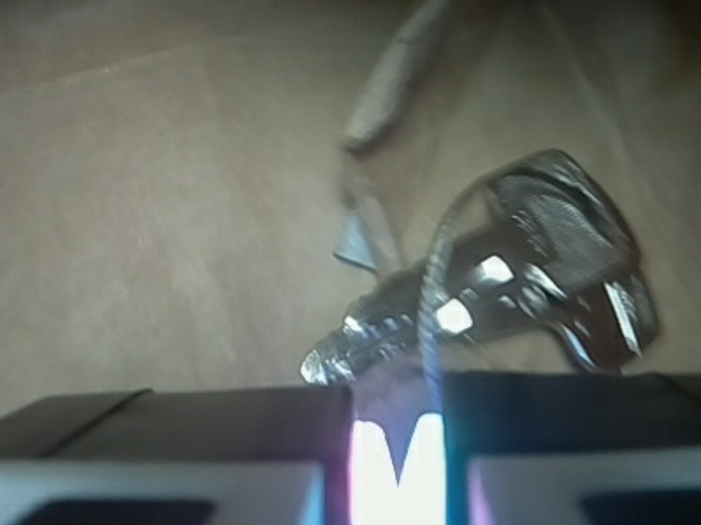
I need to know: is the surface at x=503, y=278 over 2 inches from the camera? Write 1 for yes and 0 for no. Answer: 1
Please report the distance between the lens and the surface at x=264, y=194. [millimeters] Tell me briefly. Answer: The surface at x=264, y=194 is at a depth of 98 millimeters.
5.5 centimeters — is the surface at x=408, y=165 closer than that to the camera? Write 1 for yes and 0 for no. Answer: 0
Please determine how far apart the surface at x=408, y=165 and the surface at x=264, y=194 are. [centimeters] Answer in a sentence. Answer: The actual distance between the surface at x=408, y=165 and the surface at x=264, y=194 is close to 2.5 centimeters.
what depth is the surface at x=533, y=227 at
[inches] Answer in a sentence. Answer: Looking through the camera, the surface at x=533, y=227 is about 4.0 inches away.
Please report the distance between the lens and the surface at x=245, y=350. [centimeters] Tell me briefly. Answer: The surface at x=245, y=350 sits 9.3 centimeters from the camera.
